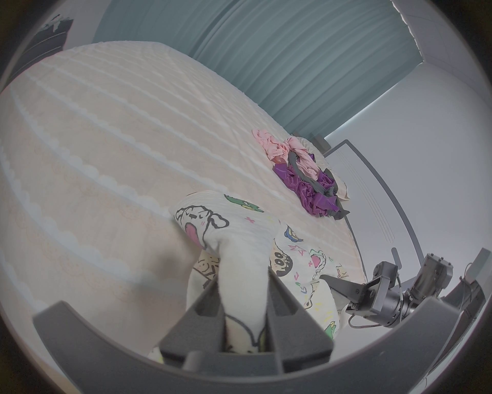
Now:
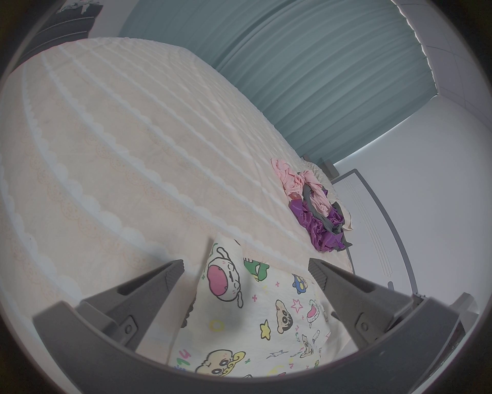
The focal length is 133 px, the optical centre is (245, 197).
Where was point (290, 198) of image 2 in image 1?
[274, 163]
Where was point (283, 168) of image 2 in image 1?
[264, 136]
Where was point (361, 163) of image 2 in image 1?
[352, 133]
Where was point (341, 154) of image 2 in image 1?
[330, 126]
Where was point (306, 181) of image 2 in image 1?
[291, 148]
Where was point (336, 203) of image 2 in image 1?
[327, 170]
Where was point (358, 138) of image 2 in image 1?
[346, 110]
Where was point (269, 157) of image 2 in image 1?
[249, 128]
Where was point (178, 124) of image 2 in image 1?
[152, 101]
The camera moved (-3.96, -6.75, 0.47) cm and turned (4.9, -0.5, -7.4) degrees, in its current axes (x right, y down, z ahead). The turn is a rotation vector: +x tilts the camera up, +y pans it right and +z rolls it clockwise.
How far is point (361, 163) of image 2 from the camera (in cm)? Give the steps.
In image 1: (352, 133)
Lens distortion: too large to triangulate
Estimated depth: about 121.8 cm
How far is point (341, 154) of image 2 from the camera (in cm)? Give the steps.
In image 1: (330, 126)
Lens distortion: too large to triangulate
Estimated depth: about 148.2 cm
